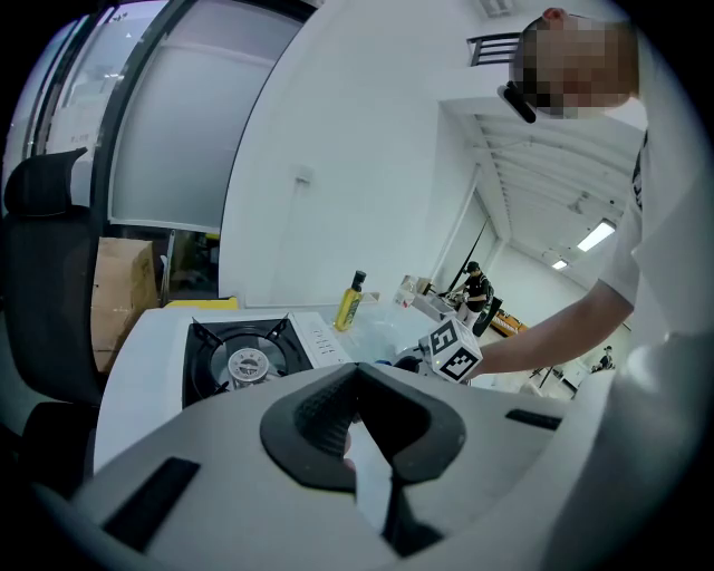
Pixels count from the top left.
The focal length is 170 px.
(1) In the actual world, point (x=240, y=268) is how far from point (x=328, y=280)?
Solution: about 62.0 cm
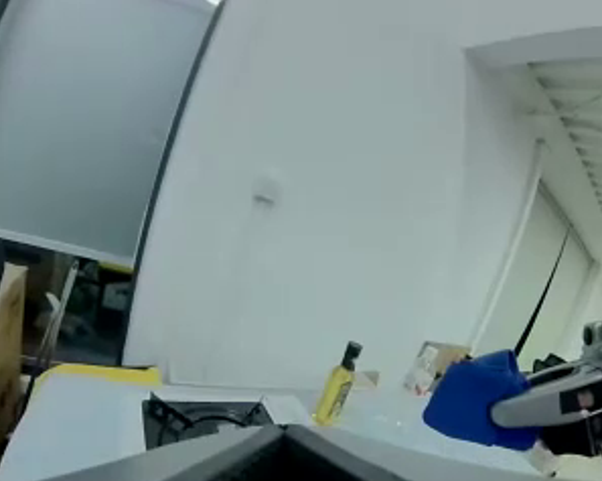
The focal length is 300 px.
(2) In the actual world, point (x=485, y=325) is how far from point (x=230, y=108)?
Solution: about 227.2 cm
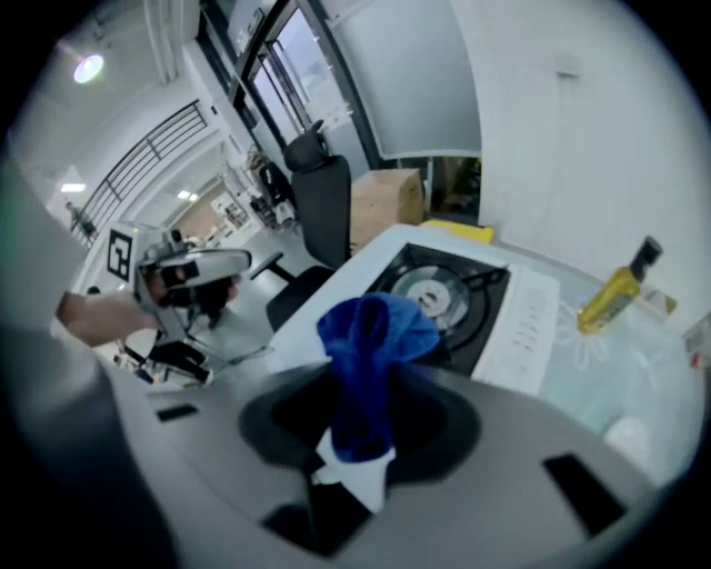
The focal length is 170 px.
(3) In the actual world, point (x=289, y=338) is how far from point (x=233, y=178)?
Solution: about 465.5 cm
